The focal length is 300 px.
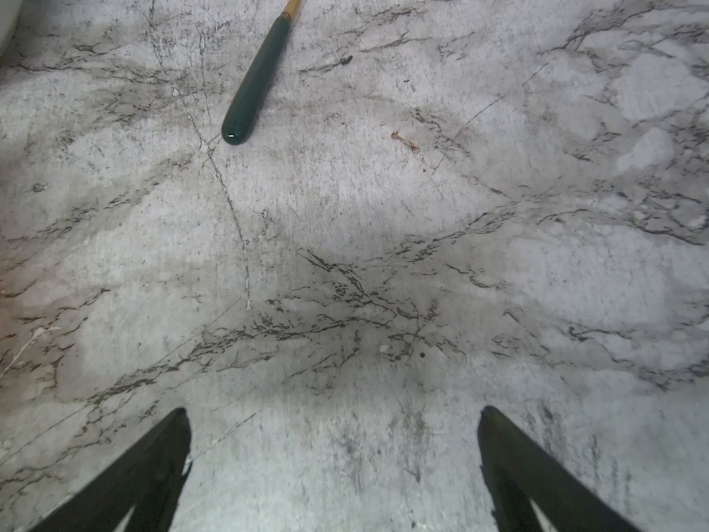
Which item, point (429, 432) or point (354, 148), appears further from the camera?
point (354, 148)

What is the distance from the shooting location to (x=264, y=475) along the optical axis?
142mm

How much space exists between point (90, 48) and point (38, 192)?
9.6 cm

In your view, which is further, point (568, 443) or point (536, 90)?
point (536, 90)

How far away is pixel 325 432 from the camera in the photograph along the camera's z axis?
0.147 metres

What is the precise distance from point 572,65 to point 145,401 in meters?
0.307

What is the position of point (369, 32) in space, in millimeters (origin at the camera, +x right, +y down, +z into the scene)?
(9, -144, 194)

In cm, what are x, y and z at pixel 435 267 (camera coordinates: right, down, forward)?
(4.3, 0.1, 16.5)

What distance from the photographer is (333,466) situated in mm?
144

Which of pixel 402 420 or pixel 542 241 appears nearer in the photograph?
pixel 402 420

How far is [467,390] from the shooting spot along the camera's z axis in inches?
6.07

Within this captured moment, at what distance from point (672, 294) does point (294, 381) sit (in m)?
0.203

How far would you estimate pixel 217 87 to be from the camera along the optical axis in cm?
18.0

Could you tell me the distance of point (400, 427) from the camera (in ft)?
0.490

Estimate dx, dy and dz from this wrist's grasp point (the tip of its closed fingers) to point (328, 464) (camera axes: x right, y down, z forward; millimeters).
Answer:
(-7, 40, 48)

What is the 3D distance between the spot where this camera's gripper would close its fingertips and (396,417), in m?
0.063

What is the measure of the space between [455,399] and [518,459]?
0.075 m

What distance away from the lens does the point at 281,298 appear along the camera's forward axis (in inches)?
6.21

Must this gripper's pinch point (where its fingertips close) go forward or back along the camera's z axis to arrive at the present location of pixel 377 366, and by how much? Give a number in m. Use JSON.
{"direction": "forward", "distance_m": 0.058}

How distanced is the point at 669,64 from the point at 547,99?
0.083 meters

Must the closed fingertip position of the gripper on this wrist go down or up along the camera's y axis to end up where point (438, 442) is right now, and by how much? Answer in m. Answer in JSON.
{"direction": "down", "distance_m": 0.031}

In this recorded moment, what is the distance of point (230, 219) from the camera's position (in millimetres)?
164

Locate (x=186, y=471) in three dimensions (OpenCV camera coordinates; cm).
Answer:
(-8.1, 9.2, 14.0)

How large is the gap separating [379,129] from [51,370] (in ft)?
0.709

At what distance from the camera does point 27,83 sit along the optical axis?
0.174 m
